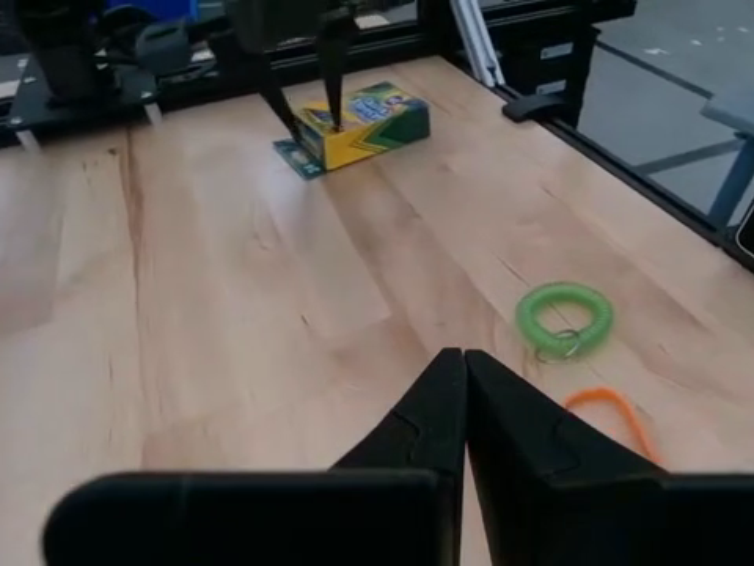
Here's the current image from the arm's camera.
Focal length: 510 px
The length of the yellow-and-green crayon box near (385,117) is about 105mm.
